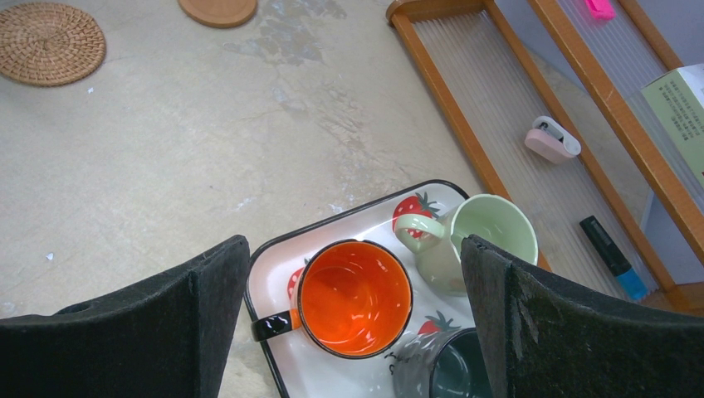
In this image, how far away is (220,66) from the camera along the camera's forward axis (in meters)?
0.40

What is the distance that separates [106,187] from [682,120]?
519 mm

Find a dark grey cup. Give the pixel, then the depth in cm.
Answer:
(452, 364), 35.1 cm

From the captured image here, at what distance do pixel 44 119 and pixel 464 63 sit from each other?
0.49 m

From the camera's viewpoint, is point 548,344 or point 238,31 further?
point 238,31

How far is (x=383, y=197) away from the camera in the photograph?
1.265ft

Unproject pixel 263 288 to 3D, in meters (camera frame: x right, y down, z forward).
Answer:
(-0.087, 0.077, 0.330)

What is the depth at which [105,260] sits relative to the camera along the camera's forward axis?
1.006ft

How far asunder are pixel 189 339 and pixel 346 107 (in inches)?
14.39

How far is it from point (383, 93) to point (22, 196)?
37.5 centimetres

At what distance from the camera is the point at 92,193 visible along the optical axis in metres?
0.32

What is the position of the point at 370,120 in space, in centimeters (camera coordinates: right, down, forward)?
(1.4, -10.1, 43.1)

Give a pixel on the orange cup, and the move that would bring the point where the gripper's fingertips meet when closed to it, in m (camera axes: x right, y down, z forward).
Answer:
(355, 296), offset (-0.001, 0.071, 0.190)

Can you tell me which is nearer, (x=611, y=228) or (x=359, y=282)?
(x=359, y=282)

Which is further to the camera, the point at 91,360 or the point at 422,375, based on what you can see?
the point at 422,375

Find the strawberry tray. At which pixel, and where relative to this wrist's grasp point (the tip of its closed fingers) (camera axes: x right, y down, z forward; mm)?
[273,249], offset (-78, 26, 189)

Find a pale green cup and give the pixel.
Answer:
(484, 232)

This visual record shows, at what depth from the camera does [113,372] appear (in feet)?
0.22

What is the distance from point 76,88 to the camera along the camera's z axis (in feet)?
1.14

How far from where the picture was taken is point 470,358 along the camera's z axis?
0.34 m

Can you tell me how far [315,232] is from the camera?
1.174 feet
